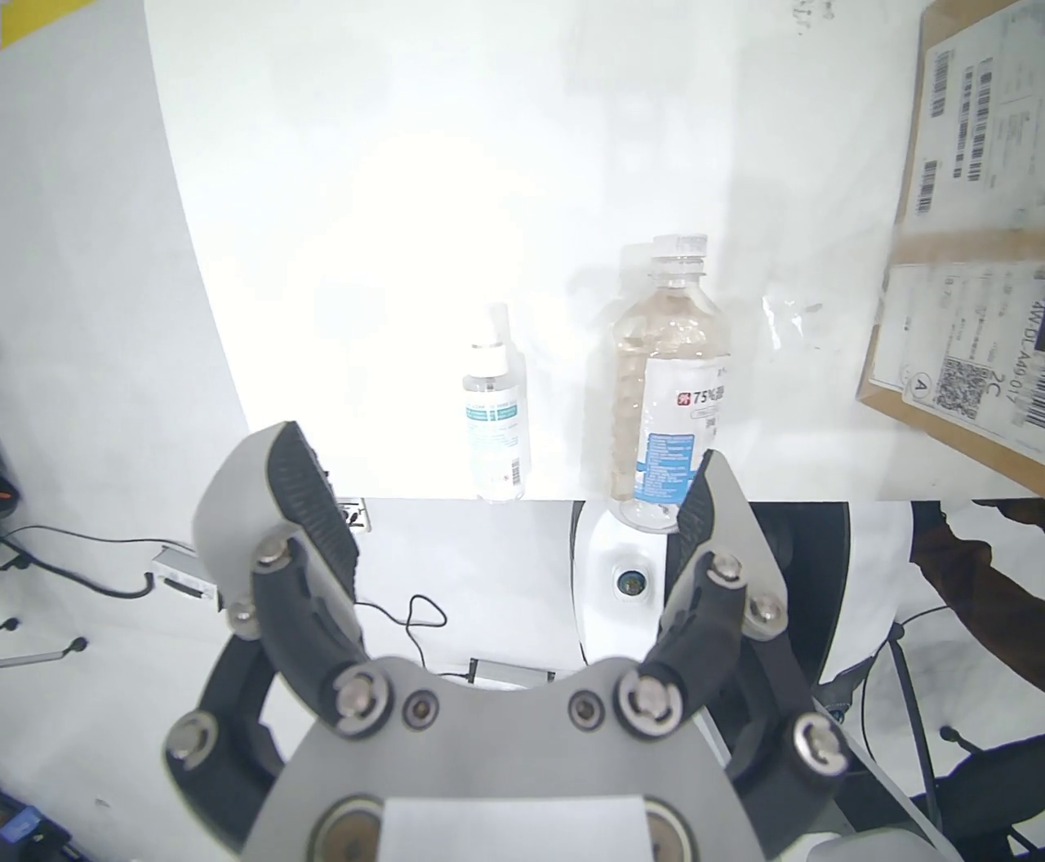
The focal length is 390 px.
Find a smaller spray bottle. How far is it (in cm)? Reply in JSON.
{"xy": [491, 390], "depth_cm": 25.9}
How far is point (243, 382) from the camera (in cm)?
31.4
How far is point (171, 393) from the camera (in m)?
1.006
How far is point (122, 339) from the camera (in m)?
0.960
